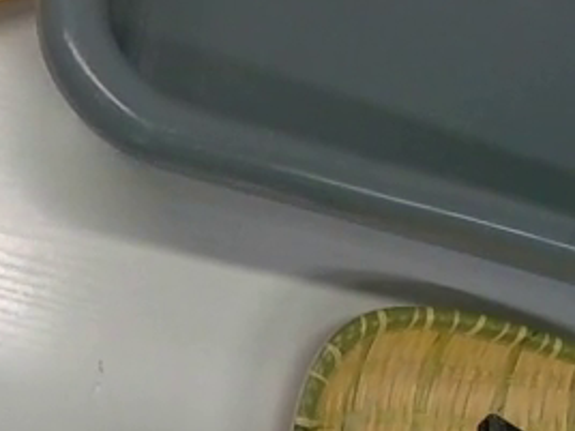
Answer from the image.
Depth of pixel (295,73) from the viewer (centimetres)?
43.9 centimetres
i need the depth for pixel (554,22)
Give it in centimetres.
50.2 centimetres
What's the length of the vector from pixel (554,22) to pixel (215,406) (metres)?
0.291 metres
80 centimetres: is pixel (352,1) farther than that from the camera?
nope
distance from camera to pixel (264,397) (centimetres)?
41.3 centimetres
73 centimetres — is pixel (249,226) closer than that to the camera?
yep
